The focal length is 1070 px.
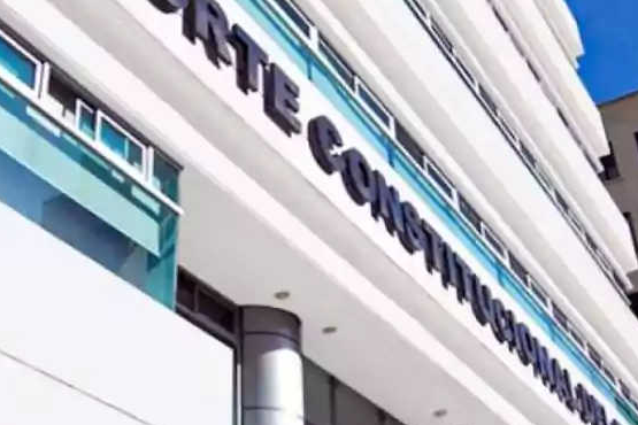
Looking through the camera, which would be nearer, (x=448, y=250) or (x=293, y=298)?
(x=293, y=298)

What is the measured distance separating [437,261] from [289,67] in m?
4.22

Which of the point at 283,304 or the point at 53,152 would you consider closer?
the point at 53,152

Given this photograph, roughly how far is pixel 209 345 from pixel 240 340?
334 cm

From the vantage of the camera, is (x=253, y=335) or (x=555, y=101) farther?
(x=555, y=101)

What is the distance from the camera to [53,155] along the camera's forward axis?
781cm

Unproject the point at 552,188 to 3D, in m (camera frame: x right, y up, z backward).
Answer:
(5.59, 0.58, -26.15)

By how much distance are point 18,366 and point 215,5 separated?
16.8ft

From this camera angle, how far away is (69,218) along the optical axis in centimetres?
787

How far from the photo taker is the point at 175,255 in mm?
9196

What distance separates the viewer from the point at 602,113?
42.3 meters

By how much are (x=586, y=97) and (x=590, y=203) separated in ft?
16.7

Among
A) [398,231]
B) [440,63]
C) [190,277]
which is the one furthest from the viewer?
[440,63]

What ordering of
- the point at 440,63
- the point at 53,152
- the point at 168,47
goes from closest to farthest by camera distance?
the point at 53,152
the point at 168,47
the point at 440,63

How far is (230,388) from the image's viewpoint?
31.1 ft

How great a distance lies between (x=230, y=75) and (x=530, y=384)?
8.97 meters

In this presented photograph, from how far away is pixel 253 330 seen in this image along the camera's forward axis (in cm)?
1250

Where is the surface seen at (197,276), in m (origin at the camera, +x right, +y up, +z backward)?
(-1.35, -0.71, -11.84)

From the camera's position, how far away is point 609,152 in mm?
39310

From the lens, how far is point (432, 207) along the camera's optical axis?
51.9ft

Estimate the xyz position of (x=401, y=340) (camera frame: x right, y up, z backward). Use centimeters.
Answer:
(105, -163, -1390)

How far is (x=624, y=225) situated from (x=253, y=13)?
861 inches

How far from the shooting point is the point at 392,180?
47.0ft
